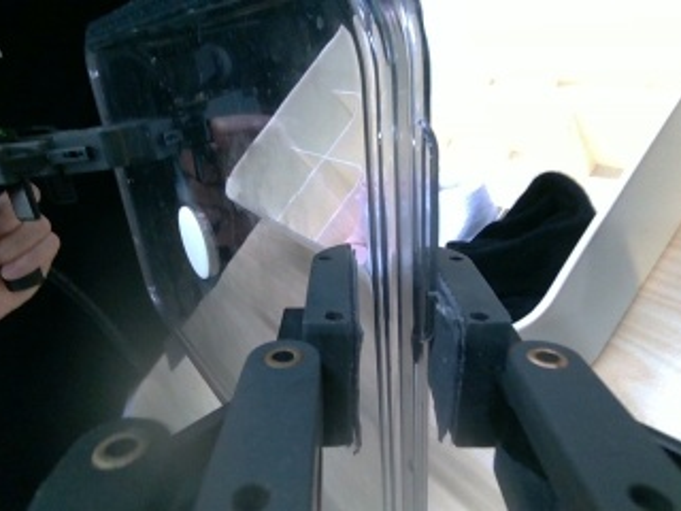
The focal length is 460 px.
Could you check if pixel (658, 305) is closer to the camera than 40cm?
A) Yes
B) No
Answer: A)
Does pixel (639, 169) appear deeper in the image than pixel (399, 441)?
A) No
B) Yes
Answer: B)
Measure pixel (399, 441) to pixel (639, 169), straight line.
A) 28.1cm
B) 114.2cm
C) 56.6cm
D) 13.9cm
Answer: D)
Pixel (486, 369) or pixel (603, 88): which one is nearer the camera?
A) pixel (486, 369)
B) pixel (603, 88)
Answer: A)
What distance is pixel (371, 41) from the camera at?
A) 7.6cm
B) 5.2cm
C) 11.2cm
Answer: A)
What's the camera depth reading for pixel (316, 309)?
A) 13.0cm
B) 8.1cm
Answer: B)
